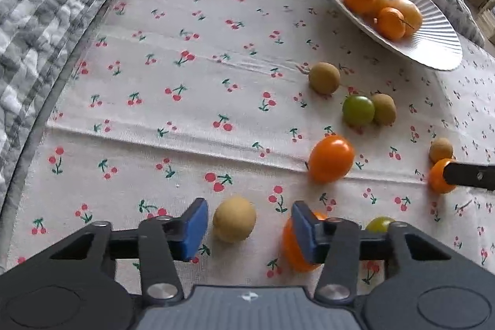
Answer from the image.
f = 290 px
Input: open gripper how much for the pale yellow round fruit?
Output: 2.5 cm
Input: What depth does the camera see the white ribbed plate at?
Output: 28.7 cm
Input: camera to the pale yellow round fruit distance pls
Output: 16.1 cm
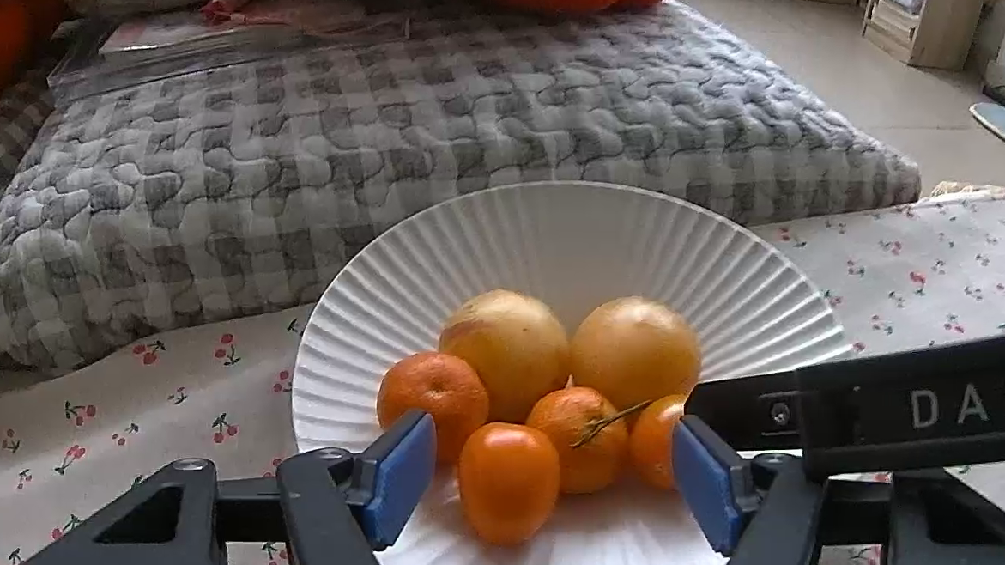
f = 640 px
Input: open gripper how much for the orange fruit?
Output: 3.2 cm
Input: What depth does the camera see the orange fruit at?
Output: 18.5 cm
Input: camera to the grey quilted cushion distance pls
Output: 30.0 cm
